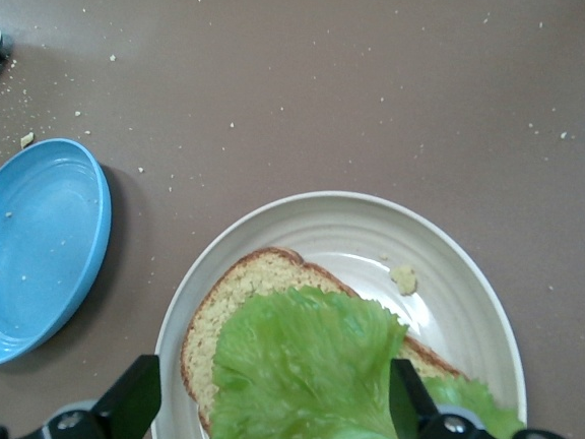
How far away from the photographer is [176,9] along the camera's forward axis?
41.4cm

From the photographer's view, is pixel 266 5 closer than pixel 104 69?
Yes

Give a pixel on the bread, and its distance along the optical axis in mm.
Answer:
(231, 310), 235 mm

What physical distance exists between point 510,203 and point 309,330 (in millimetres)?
129

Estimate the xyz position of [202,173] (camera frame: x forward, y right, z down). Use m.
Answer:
(0.315, -0.071, -0.037)

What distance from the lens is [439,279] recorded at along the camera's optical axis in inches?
7.89

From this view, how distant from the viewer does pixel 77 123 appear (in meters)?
0.416

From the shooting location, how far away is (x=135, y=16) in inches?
17.42

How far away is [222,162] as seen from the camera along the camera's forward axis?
30.9 centimetres

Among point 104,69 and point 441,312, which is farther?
point 104,69

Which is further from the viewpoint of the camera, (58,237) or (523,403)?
(58,237)

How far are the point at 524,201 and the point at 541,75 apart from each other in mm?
81

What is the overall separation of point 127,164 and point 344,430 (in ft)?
0.953

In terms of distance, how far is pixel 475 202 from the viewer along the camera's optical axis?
218 millimetres

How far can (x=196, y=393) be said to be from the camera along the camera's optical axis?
0.223 metres

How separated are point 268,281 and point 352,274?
0.162 feet

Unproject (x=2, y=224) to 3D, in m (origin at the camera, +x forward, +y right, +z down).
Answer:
(0.396, -0.288, 0.005)

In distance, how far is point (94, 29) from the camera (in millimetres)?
471
